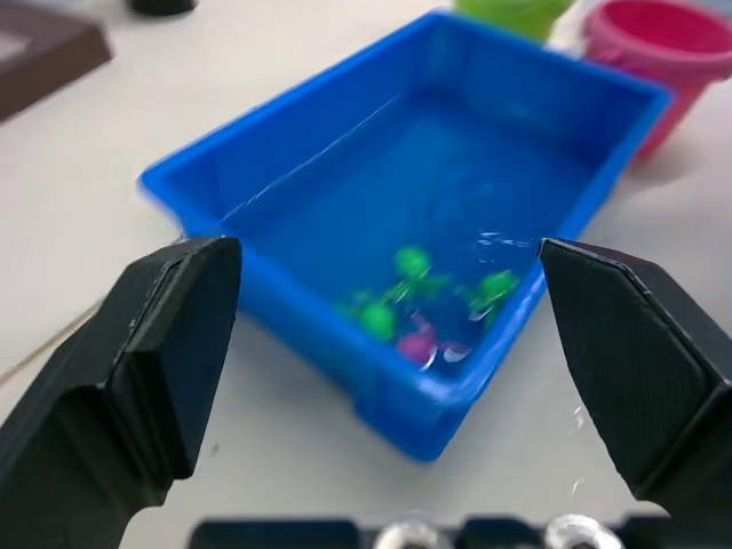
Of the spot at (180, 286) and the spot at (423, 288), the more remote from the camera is the spot at (423, 288).
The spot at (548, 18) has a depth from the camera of 0.38 metres.
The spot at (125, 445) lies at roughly 0.06 metres from the camera.
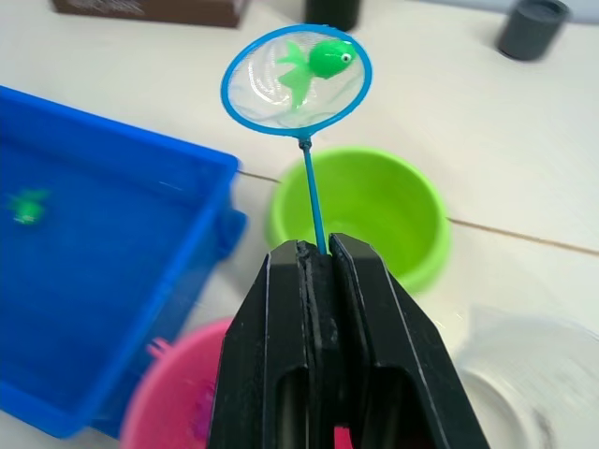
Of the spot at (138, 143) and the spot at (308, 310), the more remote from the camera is the spot at (138, 143).
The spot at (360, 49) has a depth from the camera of 0.18 metres.
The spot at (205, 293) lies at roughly 0.27 metres from the camera.
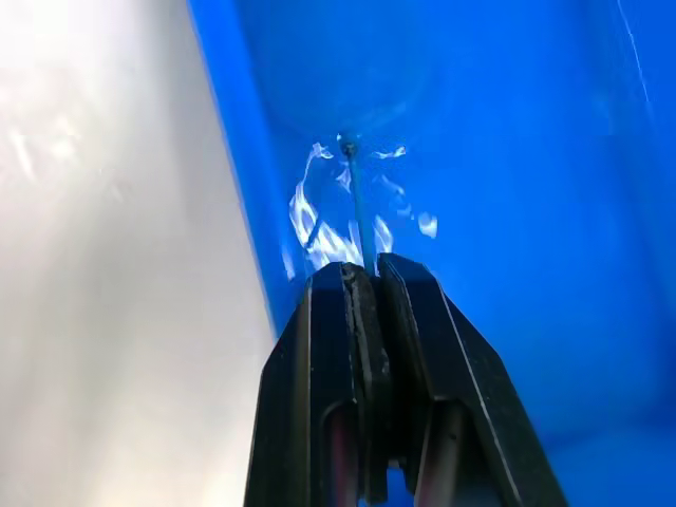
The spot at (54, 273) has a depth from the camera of 0.14 metres.
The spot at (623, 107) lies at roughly 0.16 metres from the camera.
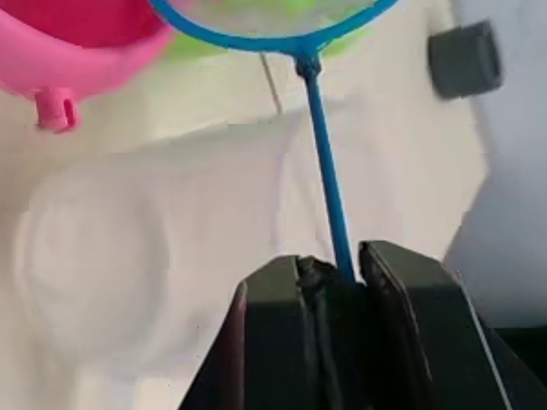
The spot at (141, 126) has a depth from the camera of 0.27 metres.
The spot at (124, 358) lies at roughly 0.22 metres from the camera.
